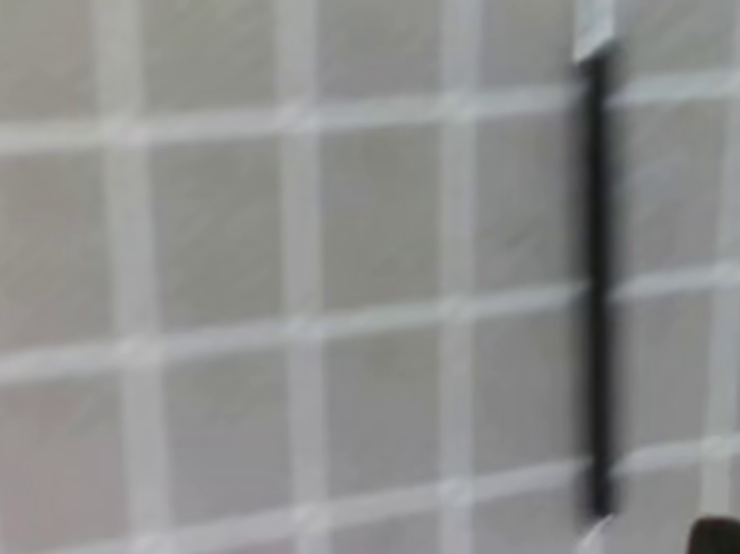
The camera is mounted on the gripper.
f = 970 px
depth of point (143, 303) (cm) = 27.2
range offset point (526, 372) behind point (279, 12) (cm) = 5.1
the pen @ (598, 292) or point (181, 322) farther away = pen @ (598, 292)
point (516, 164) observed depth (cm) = 29.4
